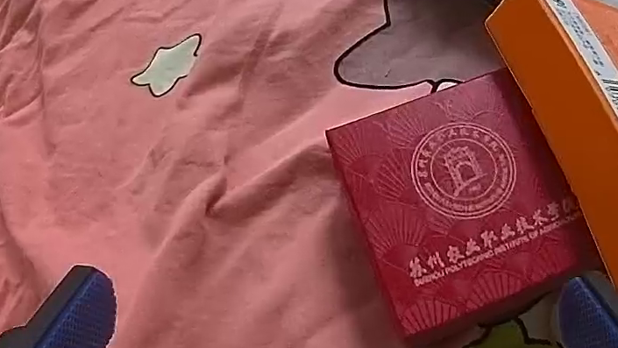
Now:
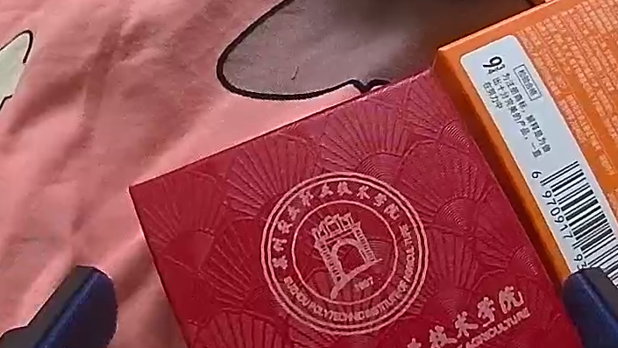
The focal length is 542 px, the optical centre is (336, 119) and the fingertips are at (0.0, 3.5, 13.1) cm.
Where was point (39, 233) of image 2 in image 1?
[200, 160]
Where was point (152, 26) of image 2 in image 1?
[290, 36]
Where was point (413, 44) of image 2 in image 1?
[471, 57]
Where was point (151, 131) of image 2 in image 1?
[284, 105]
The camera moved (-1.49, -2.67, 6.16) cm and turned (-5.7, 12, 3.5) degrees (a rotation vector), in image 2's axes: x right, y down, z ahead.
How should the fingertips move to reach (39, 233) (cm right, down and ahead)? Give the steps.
Same point in image 1: (200, 160)
Lens distortion: too large to triangulate
Depth ~ 11.5 cm
Right of the camera ~ -7.2 cm
Down from the camera ~ 2.8 cm
From the fingertips = (right, down, depth) - fingertips = (-7.2, 2.8, 11.5) - (0.0, 3.5, 13.1) = (-7.2, -0.7, -1.6) cm
Would closing now pinch that exact spot? no
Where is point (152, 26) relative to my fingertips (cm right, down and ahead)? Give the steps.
Same point in image 1: (290, 36)
Lens distortion: small
Without the rotation = (290, 36) rotated by (5.7, -12, -3.5) degrees = (162, -18)
Disparity in y = -18 - 26 = -44 px
Pixels from centre = -18 - 119 = -137 px
Depth = (focal length * move down - pixels from centre * move ahead) / disparity = (542 * (-2.67) - (-137) * 6.16) / (-44) = (-1447.14 - (-843.92)) / (-44) = -603.22 / (-44) = 13.7 cm
Right of the camera ~ -4.9 cm
Down from the camera ~ -2.5 cm
From the fingertips = (right, down, depth) - fingertips = (-4.9, -2.5, 13.7) - (0.0, 3.5, 13.1) = (-4.9, -6.0, 0.6) cm
Would closing now pinch that exact spot? no
